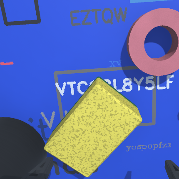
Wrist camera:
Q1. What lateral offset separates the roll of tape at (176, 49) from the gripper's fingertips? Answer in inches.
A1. 2.5 inches to the right.

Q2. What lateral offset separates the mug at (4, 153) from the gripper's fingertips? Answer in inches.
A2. 3.6 inches to the left.

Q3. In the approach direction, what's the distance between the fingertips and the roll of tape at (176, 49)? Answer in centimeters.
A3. I'd say 5.2 centimeters.

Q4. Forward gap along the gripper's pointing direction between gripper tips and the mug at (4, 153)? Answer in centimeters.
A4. Looks like 0.9 centimeters.

